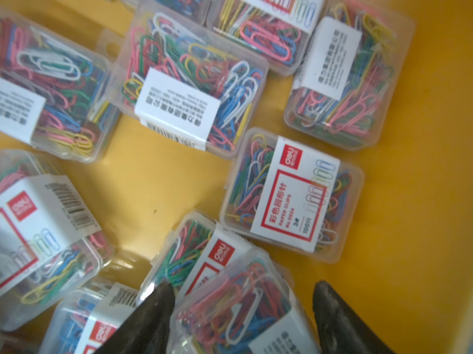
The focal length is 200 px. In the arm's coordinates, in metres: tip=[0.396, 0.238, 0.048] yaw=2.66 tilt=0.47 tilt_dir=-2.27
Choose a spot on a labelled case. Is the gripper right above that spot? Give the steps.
Labelled case: pixel (16, 50)
Where the gripper would land: (244, 291)
Gap right in the image ≈ -0.106 m
Gap up in the image ≈ 0.105 m
Image right, in the arm's axes = (cos(yaw), sin(yaw)) = (cos(2.66), sin(2.66)) = (-0.886, 0.463)
Image up, in the arm's axes = (-sin(yaw), cos(yaw)) = (-0.463, -0.886)
Move = gap right × image right + gap up × image up = -0.106 × (-0.886, 0.463) + 0.105 × (-0.463, -0.886) = (0.045, -0.142) m
New position = tip + move = (0.396, 0.238) + (0.045, -0.142) = (0.441, 0.096) m
Distance to move = √(0.045² + (-0.142)²) = 0.149 m
Lined up (within 0.02 m)? 0.149 ≥ 0.02, so no
